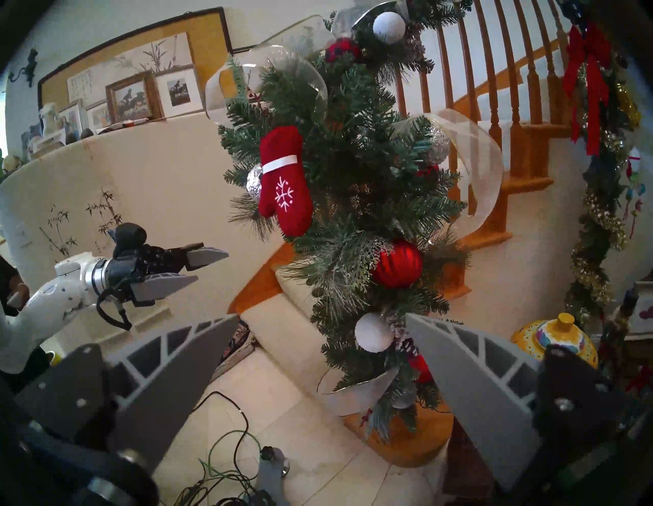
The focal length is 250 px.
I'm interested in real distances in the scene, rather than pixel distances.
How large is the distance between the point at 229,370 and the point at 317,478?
89.0cm

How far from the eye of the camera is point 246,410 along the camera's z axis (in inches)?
48.57

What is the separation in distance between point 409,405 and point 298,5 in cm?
233.1

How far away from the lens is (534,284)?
0.915 metres

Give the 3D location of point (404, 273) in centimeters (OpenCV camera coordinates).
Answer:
(11.4, 3.1, 34.0)

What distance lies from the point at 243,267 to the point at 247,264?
0.033 metres

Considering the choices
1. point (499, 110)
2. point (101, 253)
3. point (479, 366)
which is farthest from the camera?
point (101, 253)

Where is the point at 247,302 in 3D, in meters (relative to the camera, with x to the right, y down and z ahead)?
(-0.554, 0.382, 1.821)

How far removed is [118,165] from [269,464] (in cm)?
161.0

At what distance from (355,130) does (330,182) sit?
78 mm

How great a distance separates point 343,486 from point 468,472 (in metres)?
0.776

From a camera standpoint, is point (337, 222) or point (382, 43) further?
point (382, 43)

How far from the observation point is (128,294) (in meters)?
0.299

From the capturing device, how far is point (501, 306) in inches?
38.51

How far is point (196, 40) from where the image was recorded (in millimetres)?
1353

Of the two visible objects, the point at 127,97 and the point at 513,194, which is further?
the point at 127,97

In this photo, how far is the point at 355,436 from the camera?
100.8cm

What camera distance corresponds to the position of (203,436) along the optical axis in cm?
111.8

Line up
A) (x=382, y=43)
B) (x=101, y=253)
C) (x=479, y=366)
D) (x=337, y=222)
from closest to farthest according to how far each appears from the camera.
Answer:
1. (x=479, y=366)
2. (x=337, y=222)
3. (x=382, y=43)
4. (x=101, y=253)

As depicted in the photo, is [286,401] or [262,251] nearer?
[286,401]

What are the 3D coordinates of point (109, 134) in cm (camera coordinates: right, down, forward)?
(-112.5, -61.7, 110.4)

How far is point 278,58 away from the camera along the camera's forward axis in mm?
366

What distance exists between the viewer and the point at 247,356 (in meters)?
1.613
